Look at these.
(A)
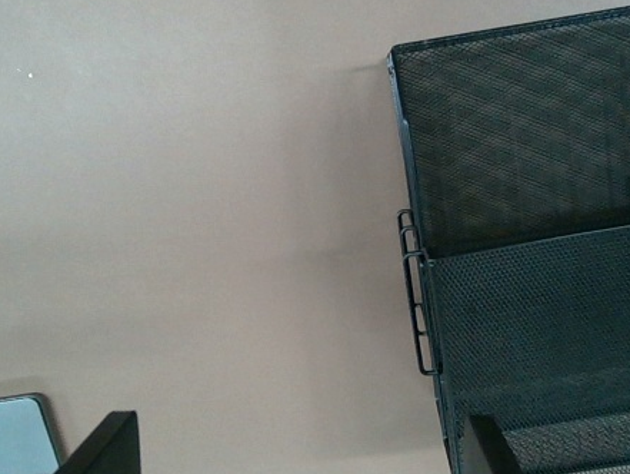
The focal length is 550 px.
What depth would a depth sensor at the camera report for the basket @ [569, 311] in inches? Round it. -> 20 inches
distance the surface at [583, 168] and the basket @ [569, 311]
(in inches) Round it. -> 5 inches
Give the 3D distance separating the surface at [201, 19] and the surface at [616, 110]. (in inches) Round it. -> 14 inches
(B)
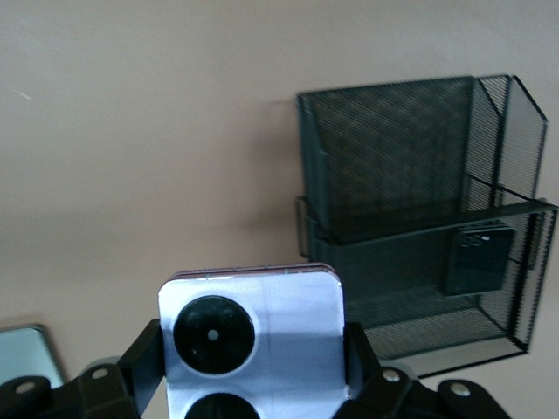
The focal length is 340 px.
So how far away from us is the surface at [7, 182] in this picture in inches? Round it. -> 16 inches
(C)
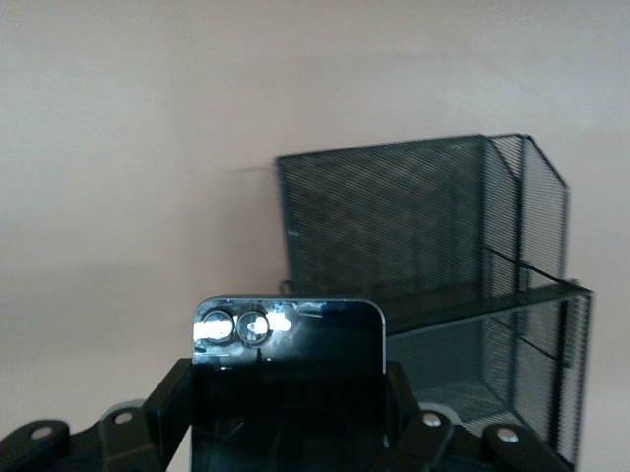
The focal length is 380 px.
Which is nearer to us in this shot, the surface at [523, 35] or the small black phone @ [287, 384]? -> The small black phone @ [287, 384]
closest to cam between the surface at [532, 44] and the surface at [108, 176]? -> The surface at [108, 176]
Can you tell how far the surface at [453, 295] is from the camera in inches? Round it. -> 19 inches
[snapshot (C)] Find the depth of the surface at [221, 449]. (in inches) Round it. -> 6 inches
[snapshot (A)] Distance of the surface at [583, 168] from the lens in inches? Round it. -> 18 inches
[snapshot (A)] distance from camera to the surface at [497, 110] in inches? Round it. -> 18 inches
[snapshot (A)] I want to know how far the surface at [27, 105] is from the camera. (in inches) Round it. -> 19 inches
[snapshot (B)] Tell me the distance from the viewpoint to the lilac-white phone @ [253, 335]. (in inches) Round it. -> 5 inches
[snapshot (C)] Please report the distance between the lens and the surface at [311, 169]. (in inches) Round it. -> 16 inches
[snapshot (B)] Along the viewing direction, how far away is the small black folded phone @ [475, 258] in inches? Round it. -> 15 inches
